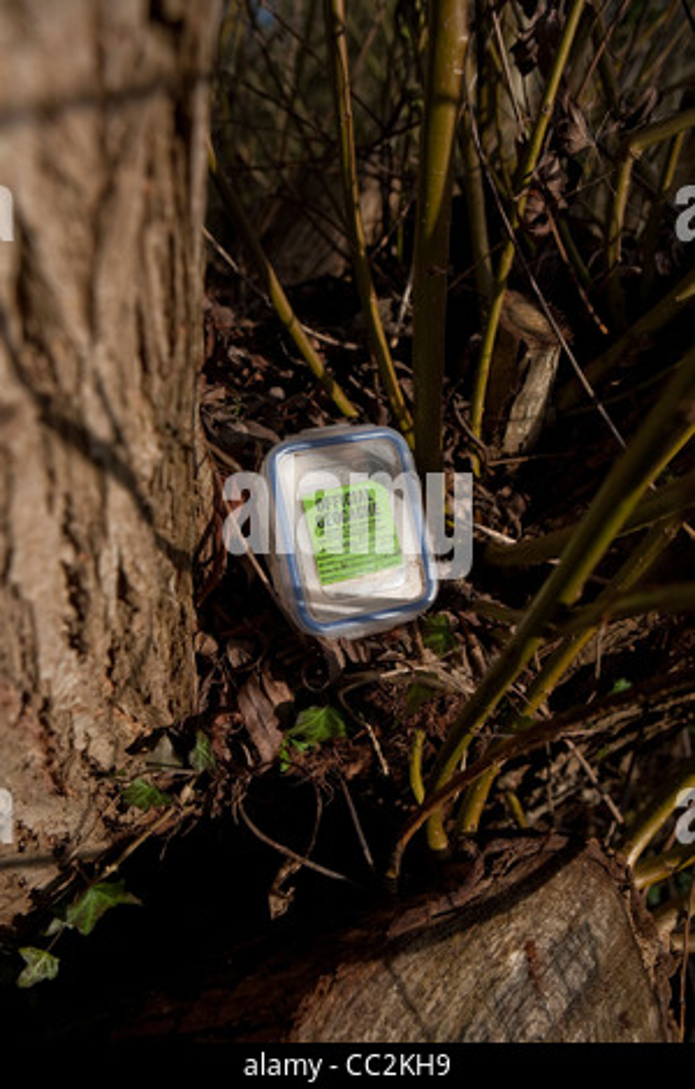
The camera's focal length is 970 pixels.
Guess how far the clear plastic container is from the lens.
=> 0.708 m.
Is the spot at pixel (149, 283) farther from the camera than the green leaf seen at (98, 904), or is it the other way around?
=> The green leaf seen at (98, 904).
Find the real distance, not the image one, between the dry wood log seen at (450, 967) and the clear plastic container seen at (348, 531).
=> 0.308 m.
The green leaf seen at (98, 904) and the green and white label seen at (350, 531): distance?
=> 0.330 m.
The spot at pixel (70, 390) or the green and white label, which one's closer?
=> The spot at pixel (70, 390).
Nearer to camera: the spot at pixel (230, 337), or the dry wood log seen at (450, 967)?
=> The dry wood log seen at (450, 967).
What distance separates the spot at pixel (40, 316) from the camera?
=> 0.448 m.
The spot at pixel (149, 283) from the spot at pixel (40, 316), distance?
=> 0.054 m.
